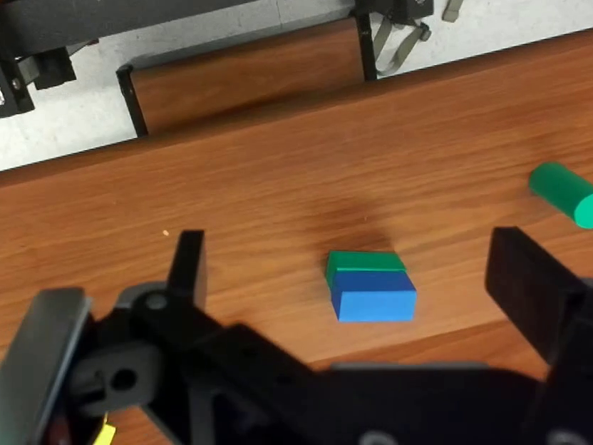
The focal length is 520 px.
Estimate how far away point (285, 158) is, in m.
0.42
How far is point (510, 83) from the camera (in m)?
0.41
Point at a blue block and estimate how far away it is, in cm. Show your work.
Location: (375, 304)
Endpoints: (331, 296), (415, 296)
Size in the image = 415 - 331 = 84 px
Actual size ≈ 6.7 cm
Distance = focal length * actual size / size in the image = 520 * 6.7 / 84 = 41.5 cm
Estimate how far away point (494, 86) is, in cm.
40.9
